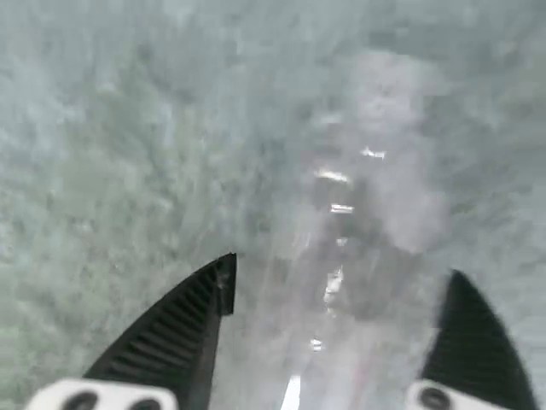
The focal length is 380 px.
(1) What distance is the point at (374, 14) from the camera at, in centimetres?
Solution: 10.6 cm
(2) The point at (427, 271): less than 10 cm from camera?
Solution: no
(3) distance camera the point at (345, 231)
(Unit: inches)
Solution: 5.2 in
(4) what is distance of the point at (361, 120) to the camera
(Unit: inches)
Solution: 4.6 in
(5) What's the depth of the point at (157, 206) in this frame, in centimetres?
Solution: 13.0 cm
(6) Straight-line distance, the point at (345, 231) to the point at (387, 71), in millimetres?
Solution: 53 mm
